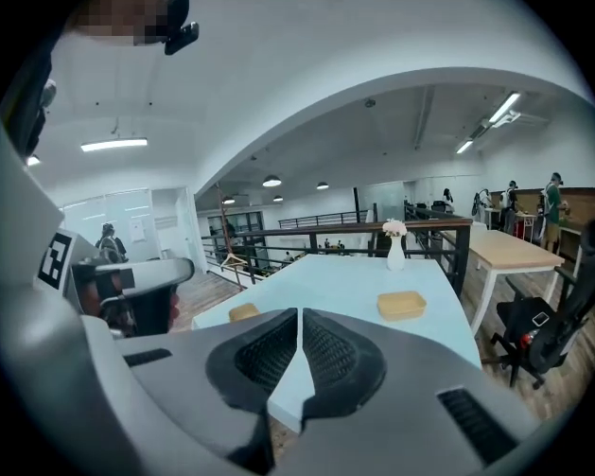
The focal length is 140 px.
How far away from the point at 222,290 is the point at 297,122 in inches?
109.57

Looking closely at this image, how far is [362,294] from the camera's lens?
0.571 metres

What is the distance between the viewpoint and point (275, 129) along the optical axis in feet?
4.507

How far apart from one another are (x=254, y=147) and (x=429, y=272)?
7.247 feet

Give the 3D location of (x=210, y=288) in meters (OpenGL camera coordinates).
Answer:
(-1.717, -0.988, -2.492)

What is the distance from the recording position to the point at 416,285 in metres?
0.527

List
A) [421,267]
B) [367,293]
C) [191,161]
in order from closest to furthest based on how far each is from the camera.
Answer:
[367,293]
[421,267]
[191,161]

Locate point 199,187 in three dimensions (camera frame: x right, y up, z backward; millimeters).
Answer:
(-2374, 1207, -2959)

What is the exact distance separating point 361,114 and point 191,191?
4764 millimetres

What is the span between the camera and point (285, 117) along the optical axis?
48.02 inches

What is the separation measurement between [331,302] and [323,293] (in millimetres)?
79

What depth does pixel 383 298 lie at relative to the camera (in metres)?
0.471

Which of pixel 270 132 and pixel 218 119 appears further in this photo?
pixel 218 119

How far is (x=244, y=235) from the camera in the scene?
205.9cm

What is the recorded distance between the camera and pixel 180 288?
2.542m

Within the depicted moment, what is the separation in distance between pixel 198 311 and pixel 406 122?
639.7 centimetres

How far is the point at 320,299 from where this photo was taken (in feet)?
1.973

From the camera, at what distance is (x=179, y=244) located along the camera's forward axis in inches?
192.16

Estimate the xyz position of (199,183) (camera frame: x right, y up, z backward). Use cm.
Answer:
(-236.4, 131.5, -292.5)

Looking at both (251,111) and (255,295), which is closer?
(255,295)

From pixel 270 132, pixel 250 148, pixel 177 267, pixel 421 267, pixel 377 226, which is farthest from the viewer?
pixel 250 148

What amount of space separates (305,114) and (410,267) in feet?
5.251

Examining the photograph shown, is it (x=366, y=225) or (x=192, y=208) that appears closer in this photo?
(x=366, y=225)
